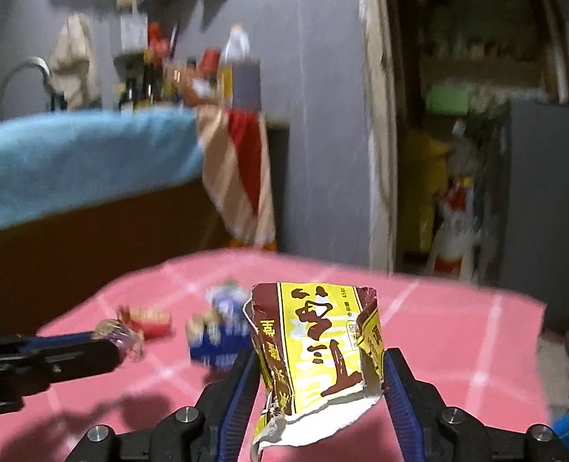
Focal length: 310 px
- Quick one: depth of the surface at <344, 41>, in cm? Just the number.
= 64
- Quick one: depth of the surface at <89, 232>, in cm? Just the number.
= 36
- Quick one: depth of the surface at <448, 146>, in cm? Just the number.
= 142
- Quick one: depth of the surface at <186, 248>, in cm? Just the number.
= 53
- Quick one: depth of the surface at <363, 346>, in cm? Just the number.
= 10
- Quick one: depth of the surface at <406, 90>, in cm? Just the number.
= 164
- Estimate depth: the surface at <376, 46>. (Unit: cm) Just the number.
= 62
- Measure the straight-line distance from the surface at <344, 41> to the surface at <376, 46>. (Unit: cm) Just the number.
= 8
